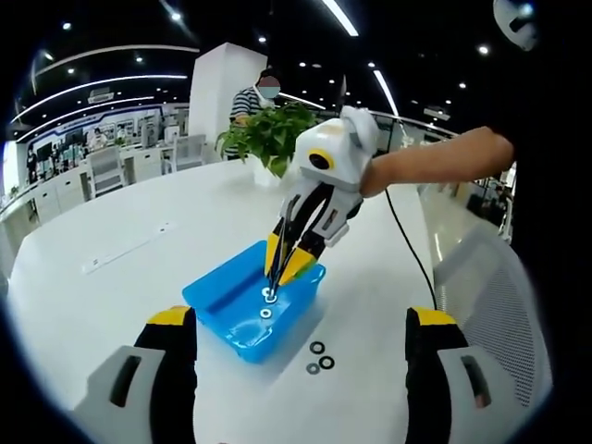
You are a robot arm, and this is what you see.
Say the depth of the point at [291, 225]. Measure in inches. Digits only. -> 8.7
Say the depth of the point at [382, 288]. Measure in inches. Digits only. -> 12.4
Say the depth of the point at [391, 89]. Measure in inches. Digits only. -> 146.8
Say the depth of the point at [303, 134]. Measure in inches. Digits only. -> 7.1
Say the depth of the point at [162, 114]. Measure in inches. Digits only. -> 146.0
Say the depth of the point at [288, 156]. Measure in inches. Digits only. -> 25.4
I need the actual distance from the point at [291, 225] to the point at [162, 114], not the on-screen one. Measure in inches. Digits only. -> 231.8
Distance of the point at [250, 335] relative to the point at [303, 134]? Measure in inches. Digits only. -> 9.5
